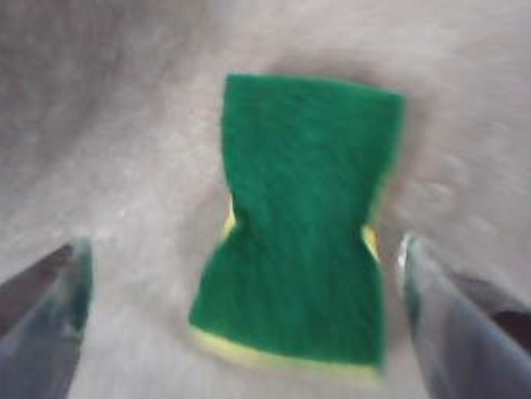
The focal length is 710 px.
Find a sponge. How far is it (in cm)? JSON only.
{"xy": [288, 294], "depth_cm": 24.2}
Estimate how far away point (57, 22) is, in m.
0.313
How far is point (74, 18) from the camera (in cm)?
31.2
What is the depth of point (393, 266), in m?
0.272
